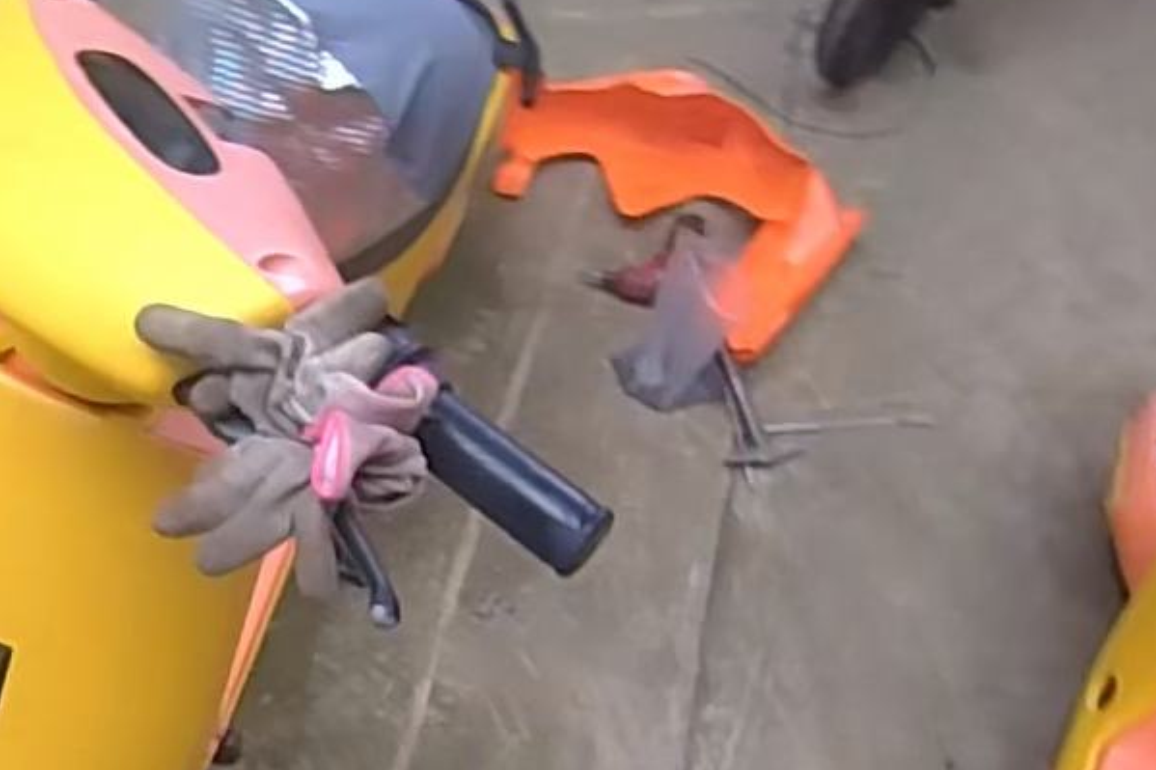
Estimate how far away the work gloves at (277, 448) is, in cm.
52.1
